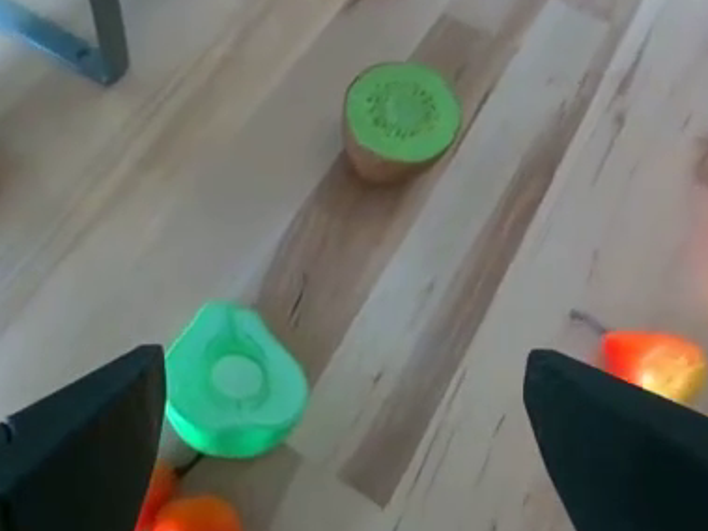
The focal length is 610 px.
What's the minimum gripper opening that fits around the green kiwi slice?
47 mm.
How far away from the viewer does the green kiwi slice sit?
242 mm.
